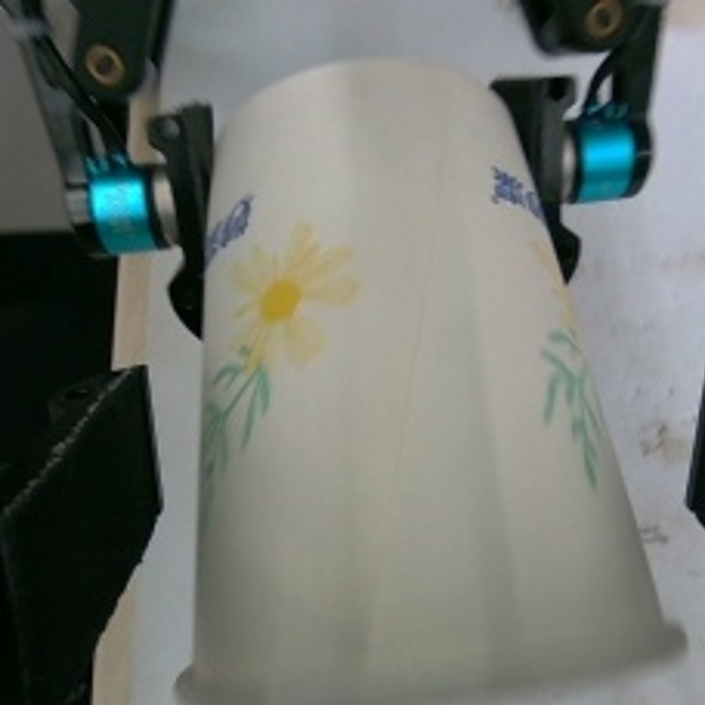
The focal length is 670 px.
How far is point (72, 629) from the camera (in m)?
0.07
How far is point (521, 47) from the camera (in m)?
0.29
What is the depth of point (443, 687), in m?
0.07
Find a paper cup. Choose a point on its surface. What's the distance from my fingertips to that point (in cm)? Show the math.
Where the fingertips would meet: at (404, 409), depth ≈ 11.2 cm
Paper cup: at (422, 567), depth ≈ 7.3 cm
Forward = object depth - fingertip depth = 7.3 - 11.2 = -3.9 cm
Right of the fingertips ≈ -0.1 cm
Down from the fingertips ≈ 1.5 cm
Distance = sqrt(forward^2 + right^2 + down^2) = sqrt((-3.9)^2 + (-0.1)^2 + 1.5^2) = 4.2 cm
